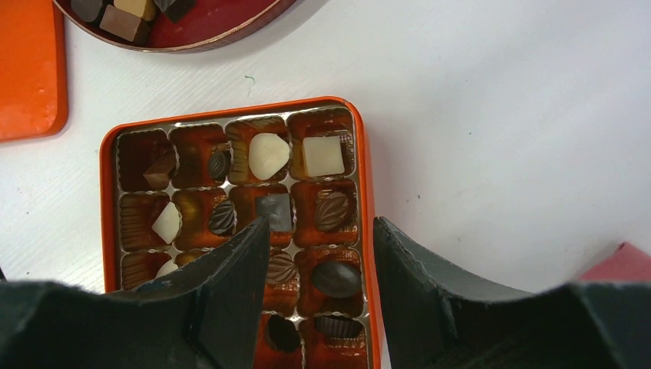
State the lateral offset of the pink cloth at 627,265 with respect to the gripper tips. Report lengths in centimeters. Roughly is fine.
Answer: right: 19 centimeters
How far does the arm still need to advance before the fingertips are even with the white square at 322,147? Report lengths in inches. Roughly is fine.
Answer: approximately 3 inches
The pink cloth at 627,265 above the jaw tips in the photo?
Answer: no
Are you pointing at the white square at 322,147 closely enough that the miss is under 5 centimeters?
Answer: yes
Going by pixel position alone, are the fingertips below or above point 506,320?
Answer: above
